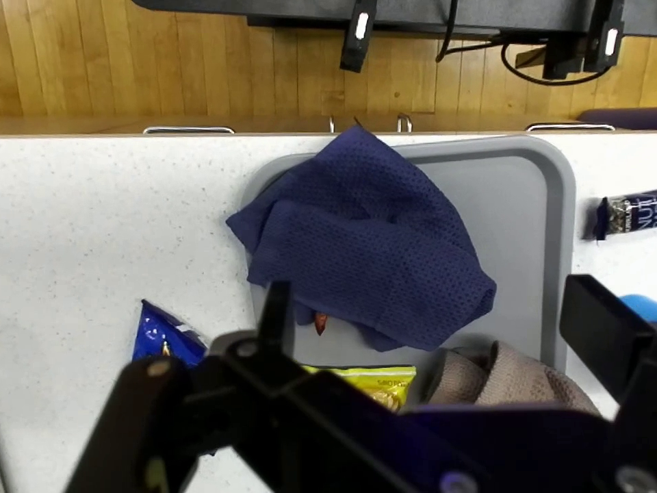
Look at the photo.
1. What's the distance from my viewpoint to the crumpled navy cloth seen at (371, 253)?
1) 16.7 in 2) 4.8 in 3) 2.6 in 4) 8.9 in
1)
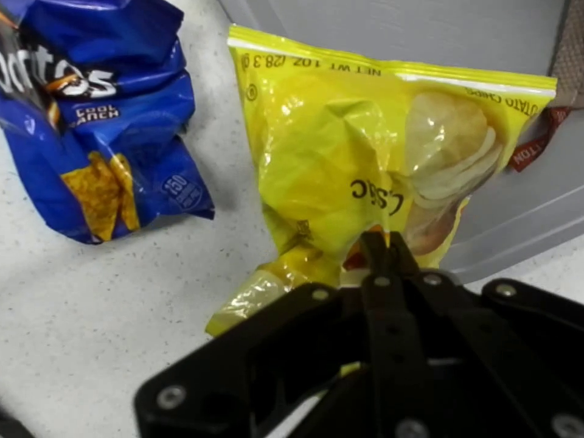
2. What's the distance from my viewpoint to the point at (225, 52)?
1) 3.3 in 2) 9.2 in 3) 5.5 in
2)
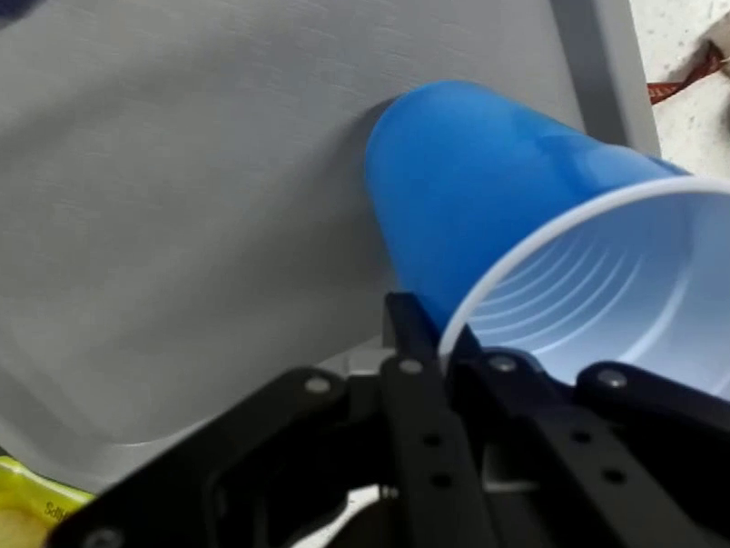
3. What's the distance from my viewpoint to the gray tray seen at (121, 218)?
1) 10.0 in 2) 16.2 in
1)
